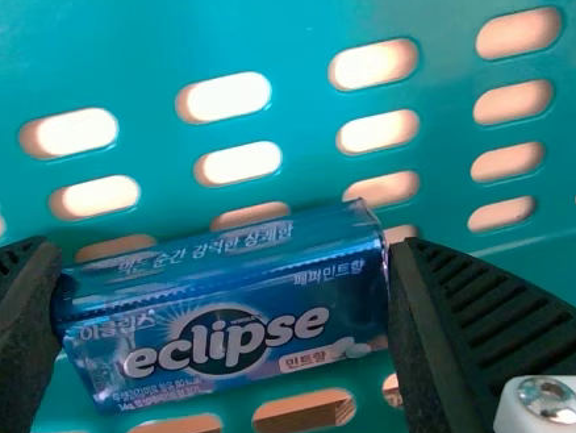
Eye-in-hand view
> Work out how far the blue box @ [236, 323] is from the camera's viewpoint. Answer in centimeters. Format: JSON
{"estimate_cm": 11.6}
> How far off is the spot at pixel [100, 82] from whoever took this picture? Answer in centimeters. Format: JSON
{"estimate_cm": 11.2}
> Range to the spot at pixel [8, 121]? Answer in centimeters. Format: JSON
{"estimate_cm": 11.2}
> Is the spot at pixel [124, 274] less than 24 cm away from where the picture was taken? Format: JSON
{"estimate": true}
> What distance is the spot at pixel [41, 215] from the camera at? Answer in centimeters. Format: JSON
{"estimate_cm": 12.6}
